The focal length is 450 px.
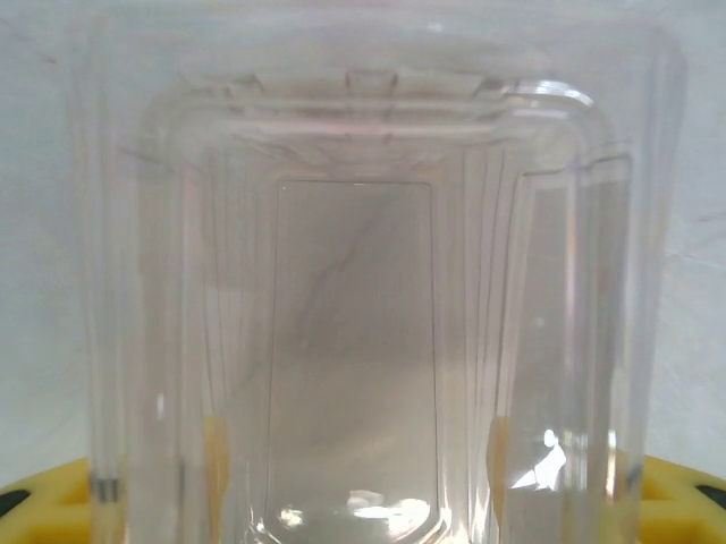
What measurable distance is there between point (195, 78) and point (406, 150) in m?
0.060

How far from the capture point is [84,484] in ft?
0.213

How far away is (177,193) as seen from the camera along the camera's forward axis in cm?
12.2

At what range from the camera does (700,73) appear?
0.126m

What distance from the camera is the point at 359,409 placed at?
12.5 cm

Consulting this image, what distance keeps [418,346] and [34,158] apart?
0.379ft

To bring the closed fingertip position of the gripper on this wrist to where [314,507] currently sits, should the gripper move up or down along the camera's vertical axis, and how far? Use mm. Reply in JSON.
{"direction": "down", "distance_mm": 31}

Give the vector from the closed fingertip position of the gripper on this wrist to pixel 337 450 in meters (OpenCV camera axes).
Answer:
(-0.006, 0.015, 0.032)

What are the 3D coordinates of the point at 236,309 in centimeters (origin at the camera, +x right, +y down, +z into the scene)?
(-3.3, 1.0, 12.3)

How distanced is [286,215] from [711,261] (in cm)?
12.4

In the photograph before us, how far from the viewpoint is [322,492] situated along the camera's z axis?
0.412 feet

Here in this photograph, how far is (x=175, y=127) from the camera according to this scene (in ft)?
0.395

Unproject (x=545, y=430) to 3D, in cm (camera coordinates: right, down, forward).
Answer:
(5.5, 4.6, 13.0)

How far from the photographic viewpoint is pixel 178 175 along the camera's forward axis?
0.122 m

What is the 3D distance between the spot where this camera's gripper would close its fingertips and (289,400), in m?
0.037

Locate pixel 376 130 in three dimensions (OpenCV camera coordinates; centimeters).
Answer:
(0.5, -3.9, 12.3)

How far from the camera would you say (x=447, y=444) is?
0.127 metres

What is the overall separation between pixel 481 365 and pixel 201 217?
89 mm

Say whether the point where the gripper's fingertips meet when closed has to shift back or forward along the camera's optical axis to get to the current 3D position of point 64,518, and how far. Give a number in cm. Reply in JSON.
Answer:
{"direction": "back", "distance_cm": 3.5}

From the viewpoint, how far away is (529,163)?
0.413 feet

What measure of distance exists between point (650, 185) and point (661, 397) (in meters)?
0.062

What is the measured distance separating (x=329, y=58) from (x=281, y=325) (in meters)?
0.074
